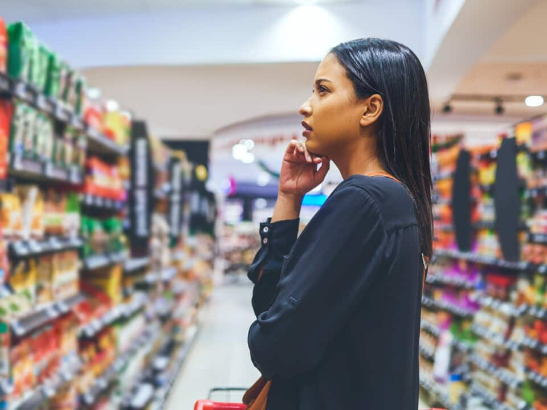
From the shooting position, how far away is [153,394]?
15.6ft

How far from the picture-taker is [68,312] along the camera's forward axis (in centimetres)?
309

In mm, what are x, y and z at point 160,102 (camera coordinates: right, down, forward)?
(-1647, -1496, 7754)

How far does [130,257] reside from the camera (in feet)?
14.1

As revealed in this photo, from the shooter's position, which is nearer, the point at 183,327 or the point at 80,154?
the point at 80,154

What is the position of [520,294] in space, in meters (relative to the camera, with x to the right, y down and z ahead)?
(2.17, 0.79, 4.72)

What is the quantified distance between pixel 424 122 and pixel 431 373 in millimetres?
1562

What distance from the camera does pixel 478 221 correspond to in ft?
17.9

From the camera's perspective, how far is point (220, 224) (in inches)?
563

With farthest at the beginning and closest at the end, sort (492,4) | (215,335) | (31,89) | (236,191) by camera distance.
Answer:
(236,191), (215,335), (492,4), (31,89)

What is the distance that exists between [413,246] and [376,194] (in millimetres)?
120

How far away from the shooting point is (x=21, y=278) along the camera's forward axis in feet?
8.11

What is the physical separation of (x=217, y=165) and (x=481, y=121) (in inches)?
379

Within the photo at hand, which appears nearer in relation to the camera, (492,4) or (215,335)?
(492,4)

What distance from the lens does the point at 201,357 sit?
18.6ft

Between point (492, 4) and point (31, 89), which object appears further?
point (492, 4)

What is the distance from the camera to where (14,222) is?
232cm

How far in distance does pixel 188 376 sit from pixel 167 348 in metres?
1.50

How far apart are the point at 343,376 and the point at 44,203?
7.48 feet

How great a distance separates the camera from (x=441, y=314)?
6376 millimetres

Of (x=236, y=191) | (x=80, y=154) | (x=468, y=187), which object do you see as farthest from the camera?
(x=236, y=191)

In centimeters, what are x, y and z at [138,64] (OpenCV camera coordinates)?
(-151, -158, 592)

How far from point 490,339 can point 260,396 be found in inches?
189
